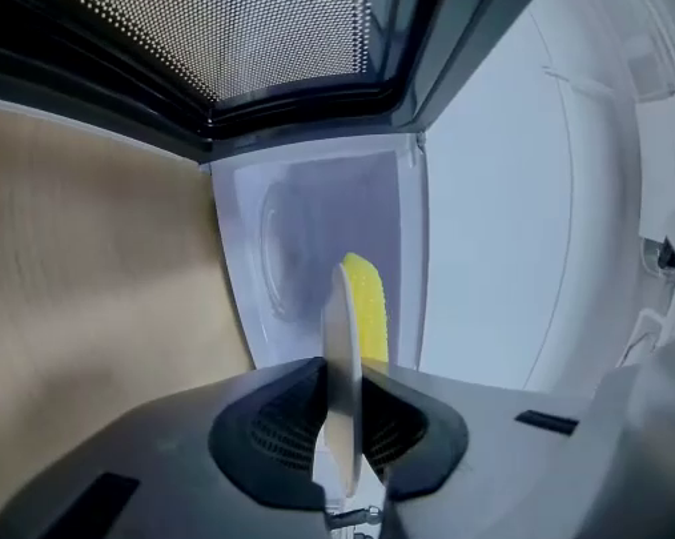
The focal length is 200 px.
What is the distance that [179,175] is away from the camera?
14.6 centimetres

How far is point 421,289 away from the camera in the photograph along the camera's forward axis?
0.212 m

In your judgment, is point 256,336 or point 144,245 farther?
point 256,336

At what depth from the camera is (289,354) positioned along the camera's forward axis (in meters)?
0.270

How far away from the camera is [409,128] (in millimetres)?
149

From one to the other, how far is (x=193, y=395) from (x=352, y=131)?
0.204 meters

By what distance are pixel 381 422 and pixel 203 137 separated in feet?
0.722

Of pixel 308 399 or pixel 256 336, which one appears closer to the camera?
pixel 308 399

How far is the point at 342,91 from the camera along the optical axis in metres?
0.109

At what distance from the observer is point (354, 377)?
0.087 m

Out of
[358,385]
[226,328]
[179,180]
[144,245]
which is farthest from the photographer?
[226,328]

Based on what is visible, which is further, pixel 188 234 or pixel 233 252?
pixel 233 252

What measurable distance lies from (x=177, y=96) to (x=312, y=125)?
0.100 metres

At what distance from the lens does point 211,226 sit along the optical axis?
196mm

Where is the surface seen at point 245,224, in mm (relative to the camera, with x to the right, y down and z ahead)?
(-104, -51, 210)

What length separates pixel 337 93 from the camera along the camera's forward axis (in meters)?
0.111

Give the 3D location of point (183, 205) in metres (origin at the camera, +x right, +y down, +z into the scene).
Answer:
(-0.145, -0.059, 0.154)

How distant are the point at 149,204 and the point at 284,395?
169 millimetres

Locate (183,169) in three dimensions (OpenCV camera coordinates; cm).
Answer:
(-14.9, -9.6, 15.0)

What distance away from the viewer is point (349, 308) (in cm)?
9.8

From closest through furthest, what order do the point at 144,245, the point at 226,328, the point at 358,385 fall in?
the point at 358,385 < the point at 144,245 < the point at 226,328

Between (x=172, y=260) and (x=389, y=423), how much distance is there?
19.2 centimetres

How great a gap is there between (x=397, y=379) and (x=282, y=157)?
20.7cm
